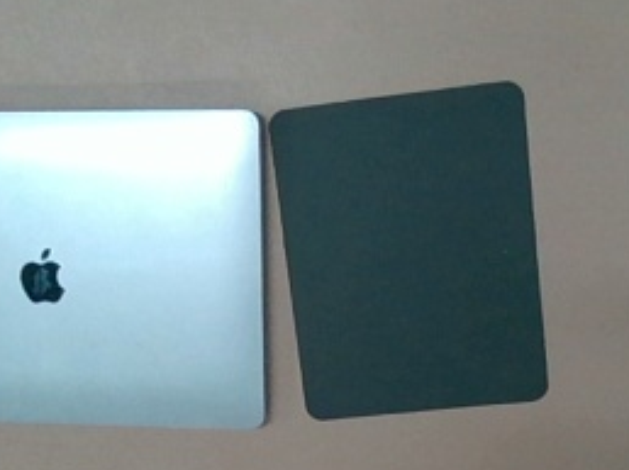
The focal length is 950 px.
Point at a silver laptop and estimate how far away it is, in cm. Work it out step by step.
Location: (49, 266)
Edge pixels: (39, 112), (41, 421)
Size in the image = sqrt((41 - 39)^2 + (421 - 112)^2) = 309 px
Physical size ≈ 21.0 cm
Distance from the camera = focal length * physical size / size in the image = 950 * 21.0 / 309 = 64.6 cm
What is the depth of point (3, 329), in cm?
64.9
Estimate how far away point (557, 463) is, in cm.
64.2
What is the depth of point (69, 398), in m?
0.655
